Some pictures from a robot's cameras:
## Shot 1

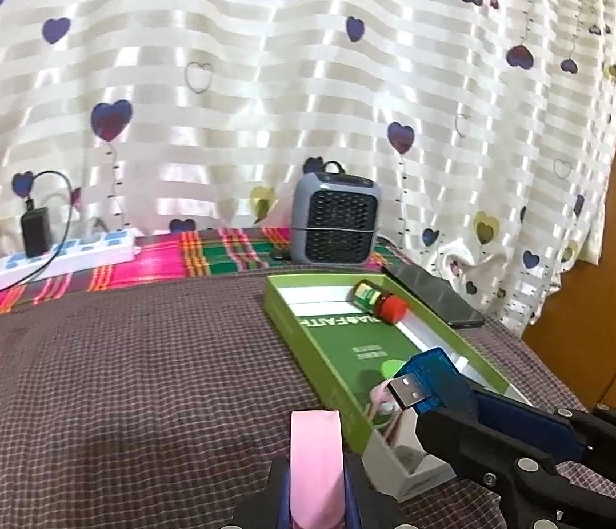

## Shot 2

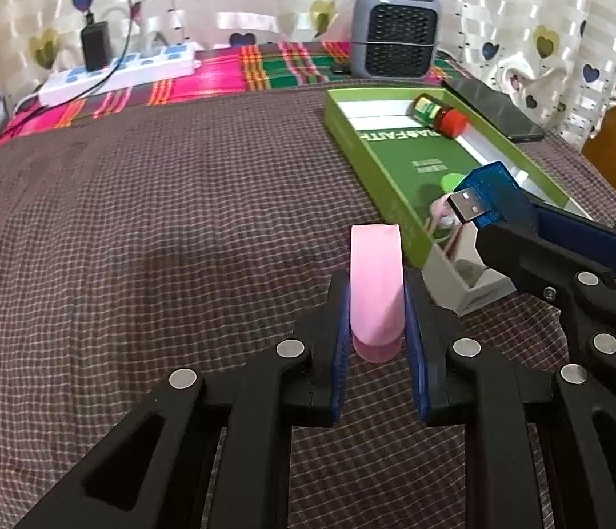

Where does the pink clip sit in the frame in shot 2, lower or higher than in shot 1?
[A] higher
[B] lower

A

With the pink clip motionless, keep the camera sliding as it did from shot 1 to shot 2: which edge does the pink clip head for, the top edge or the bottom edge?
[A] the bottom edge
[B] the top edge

B

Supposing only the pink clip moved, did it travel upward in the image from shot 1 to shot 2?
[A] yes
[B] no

A

